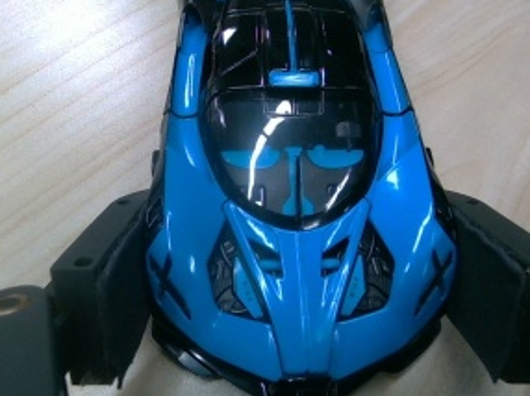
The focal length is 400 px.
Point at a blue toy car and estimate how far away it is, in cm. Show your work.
Location: (301, 245)
Edge pixels: (152, 185), (440, 185)
Span in the image = 440 - 152 = 288 px
Actual span ≈ 6.0 cm
Distance from the camera = focal length * actual span / span in the image = 400 * 6.0 / 288 = 8.3 cm
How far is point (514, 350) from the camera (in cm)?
6.4
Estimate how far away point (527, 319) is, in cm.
6.3
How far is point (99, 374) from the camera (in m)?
0.07
